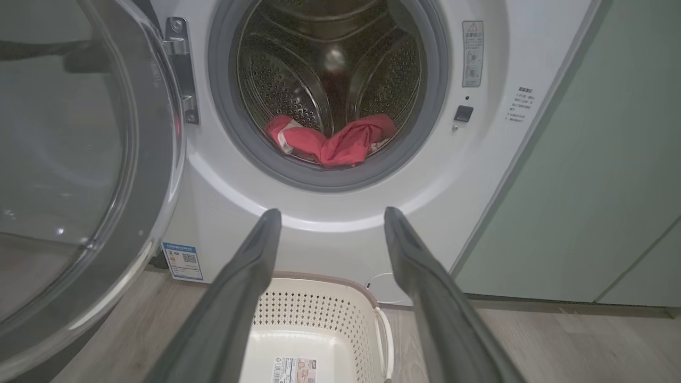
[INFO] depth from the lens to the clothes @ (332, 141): 0.522 metres
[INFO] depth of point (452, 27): 0.337 metres
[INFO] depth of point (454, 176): 0.440 metres
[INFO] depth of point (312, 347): 0.561 metres
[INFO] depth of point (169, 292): 0.621 metres
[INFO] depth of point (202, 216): 0.499 metres
